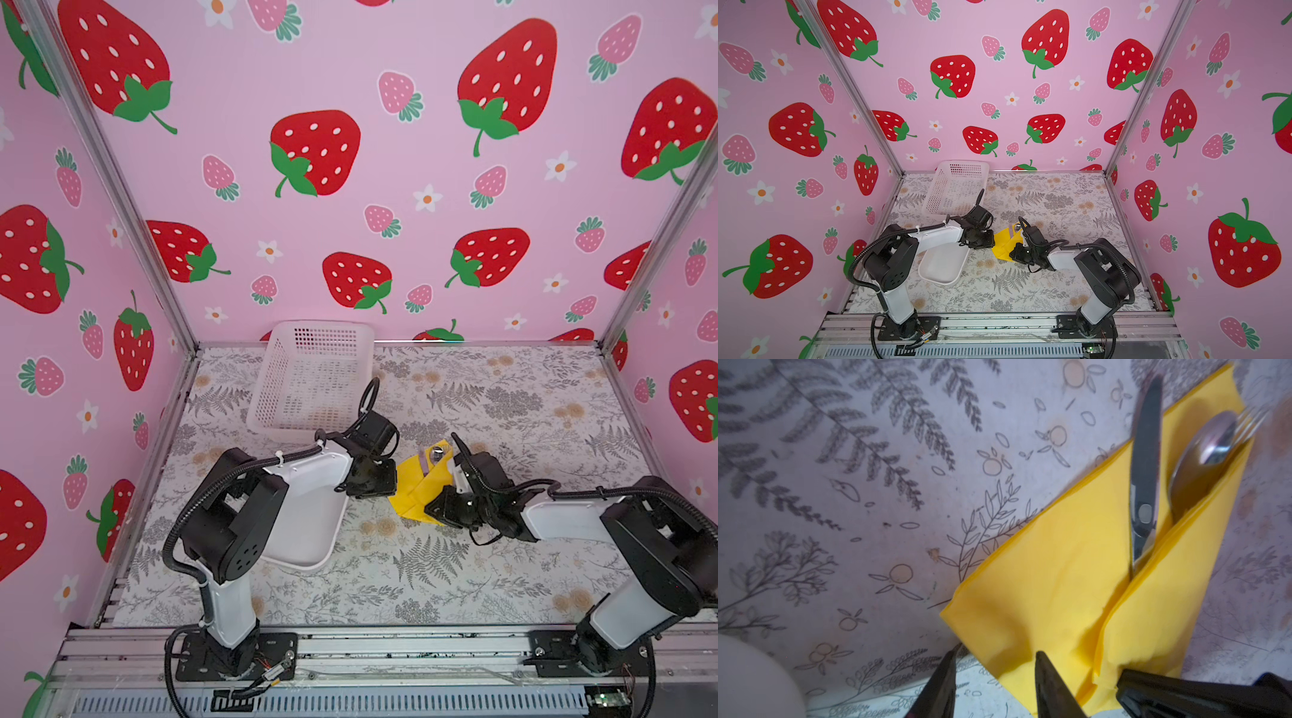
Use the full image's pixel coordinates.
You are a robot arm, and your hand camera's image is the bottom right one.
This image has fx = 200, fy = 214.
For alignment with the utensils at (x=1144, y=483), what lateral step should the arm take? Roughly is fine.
8 cm to the right
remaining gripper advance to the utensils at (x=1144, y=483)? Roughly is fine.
5 cm
